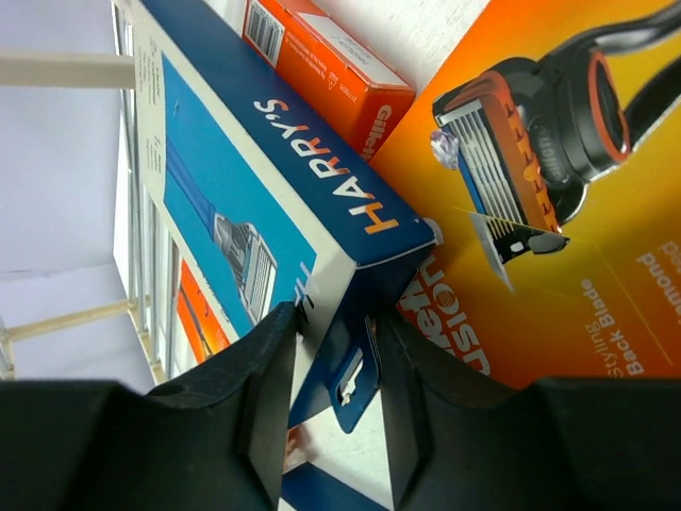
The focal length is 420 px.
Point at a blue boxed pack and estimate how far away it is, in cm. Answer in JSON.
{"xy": [275, 213], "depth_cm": 13.5}
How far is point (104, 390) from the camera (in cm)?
3.9
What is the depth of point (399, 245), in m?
0.114
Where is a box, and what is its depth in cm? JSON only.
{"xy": [336, 75], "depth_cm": 15.5}
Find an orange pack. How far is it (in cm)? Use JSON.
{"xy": [206, 338], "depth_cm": 35.9}
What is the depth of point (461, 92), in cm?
11.5
